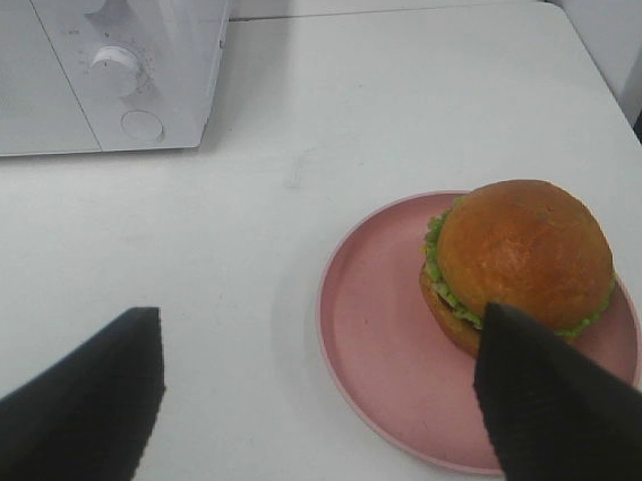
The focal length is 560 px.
For the round button at column 143, row 126 and the burger to be equally far from the camera by moving only the burger, should the burger go away from the camera or toward the camera?
Away from the camera
Rotate this picture by 180°. Which side is the round button at column 143, row 126 on relative to the burger, left or right?
Right
On which side should I place a label so it stays clear of the dial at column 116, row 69, right or left?
Right
To bring the burger toward the dial, should the gripper drag it rightward in the image?
No
For someone behind the camera facing the same way, is the round button at column 143, row 126 on their right-hand side?
No
